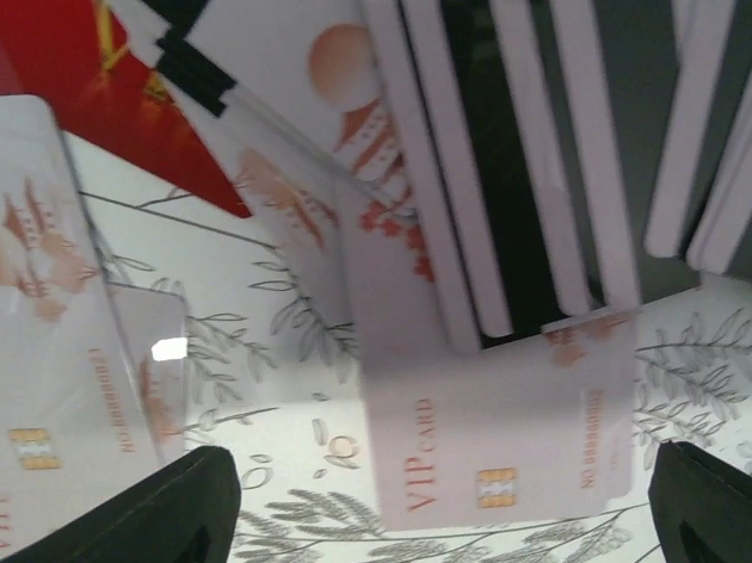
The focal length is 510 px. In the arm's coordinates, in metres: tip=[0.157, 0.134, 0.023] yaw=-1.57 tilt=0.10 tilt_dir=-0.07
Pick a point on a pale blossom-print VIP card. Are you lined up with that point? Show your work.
Pale blossom-print VIP card: at (37, 428)
Where the gripper would land: (449, 419)
Gap right in the picture ≈ -0.093 m
Gap up in the picture ≈ -0.002 m
Picture right, in the arm's axes = (cos(yaw), sin(yaw)) = (cos(-1.57), sin(-1.57)) = (0.001, -1.000)
Picture up, in the arm's axes = (-sin(yaw), cos(yaw)) = (1.000, 0.001)
Move = gap right · picture right + gap up · picture up = -0.093 · (0.001, -1.000) + (-0.002) · (1.000, 0.001) = (-0.002, 0.093) m
New position = tip + move = (0.157, 0.134) + (-0.002, 0.093) = (0.155, 0.227) m
Distance to move = √((-0.002)² + 0.093²) = 0.093 m
Lined up (within 0.02 m)? 0.093 ≥ 0.02, so no
